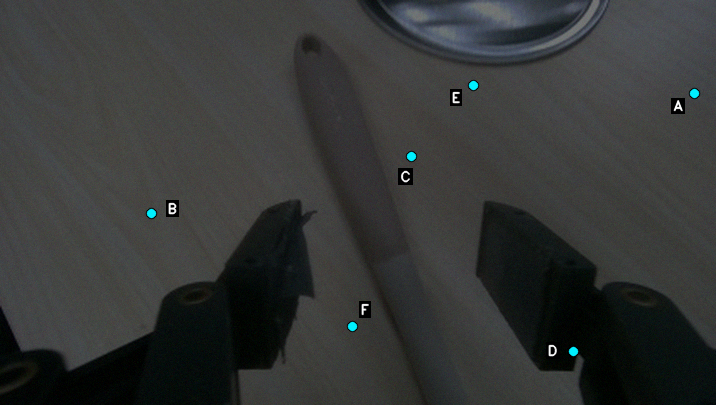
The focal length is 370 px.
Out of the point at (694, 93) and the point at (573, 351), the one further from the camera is the point at (694, 93).
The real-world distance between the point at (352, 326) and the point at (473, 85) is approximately 12.8 cm.
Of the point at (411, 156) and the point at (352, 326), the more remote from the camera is the point at (411, 156).
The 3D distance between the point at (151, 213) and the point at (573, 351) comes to 15.8 cm.
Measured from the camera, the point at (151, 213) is 15.7 cm away.
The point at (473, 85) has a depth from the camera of 18.0 cm.
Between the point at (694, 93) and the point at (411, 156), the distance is 14.5 cm.
